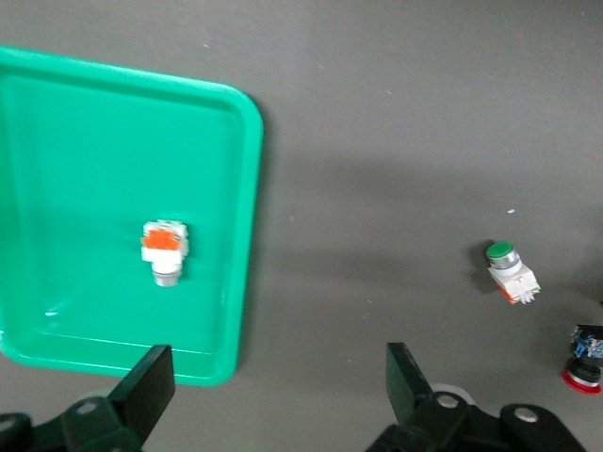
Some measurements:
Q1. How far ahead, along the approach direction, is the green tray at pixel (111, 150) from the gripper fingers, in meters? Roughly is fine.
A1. 0.19 m ahead.

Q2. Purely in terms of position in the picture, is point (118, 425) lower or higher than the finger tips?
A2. In the picture, point (118, 425) appears lower than the finger tips.

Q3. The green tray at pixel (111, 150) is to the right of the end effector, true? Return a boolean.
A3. False

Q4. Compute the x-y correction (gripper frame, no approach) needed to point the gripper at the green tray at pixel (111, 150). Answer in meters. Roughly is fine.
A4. You'd move 0.17 m to the left and 0.12 m up.

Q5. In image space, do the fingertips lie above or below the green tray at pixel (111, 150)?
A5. The fingertips appear below the green tray at pixel (111, 150) in the photo.

